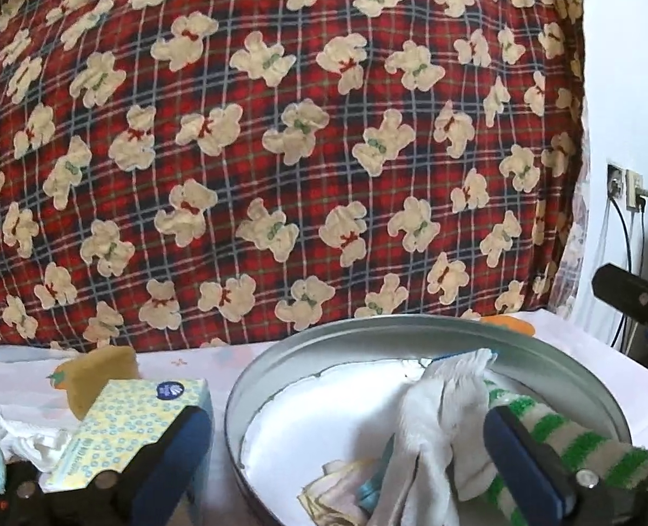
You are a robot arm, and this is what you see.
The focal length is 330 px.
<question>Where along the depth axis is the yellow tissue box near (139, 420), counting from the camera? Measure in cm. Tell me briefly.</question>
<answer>Around 17.3 centimeters.</answer>
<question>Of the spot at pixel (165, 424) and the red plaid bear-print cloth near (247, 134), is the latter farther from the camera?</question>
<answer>yes</answer>
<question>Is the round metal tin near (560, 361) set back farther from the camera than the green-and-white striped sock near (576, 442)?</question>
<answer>yes</answer>
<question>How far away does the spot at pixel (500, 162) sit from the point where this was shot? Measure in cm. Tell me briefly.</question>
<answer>About 42.1 centimeters.</answer>
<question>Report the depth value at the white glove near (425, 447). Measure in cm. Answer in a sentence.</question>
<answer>Its depth is about 14.1 centimeters.</answer>
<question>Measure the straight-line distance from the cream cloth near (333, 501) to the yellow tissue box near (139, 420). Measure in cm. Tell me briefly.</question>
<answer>Straight line: 13.4 centimeters.</answer>
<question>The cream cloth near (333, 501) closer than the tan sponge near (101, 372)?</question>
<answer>yes</answer>
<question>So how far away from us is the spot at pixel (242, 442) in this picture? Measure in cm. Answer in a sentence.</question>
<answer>I'd say 20.2 centimeters.</answer>
